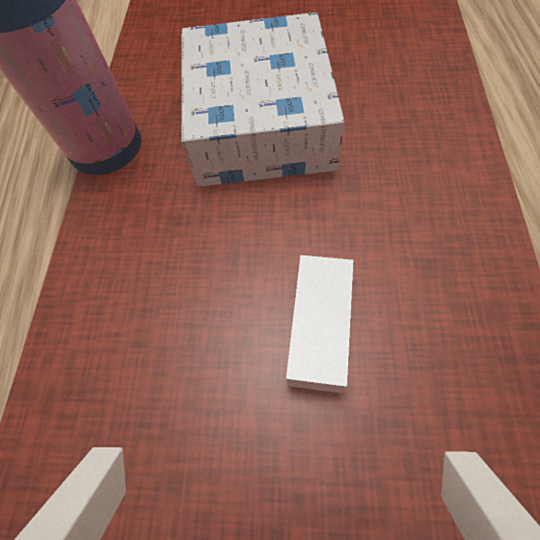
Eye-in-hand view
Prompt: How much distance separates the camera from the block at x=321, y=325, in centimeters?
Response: 24.0

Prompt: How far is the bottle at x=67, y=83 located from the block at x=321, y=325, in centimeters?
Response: 23.4

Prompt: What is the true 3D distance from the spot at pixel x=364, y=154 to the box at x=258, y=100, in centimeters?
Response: 10.1

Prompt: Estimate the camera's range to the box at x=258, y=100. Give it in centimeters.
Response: 29.1

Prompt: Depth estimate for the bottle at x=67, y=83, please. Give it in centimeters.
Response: 26.2

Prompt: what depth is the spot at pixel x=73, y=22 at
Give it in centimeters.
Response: 24.6

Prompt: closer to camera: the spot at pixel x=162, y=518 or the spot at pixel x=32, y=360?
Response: spot at pixel x=162, y=518

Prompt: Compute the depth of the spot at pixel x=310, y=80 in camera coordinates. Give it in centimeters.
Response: 29.8

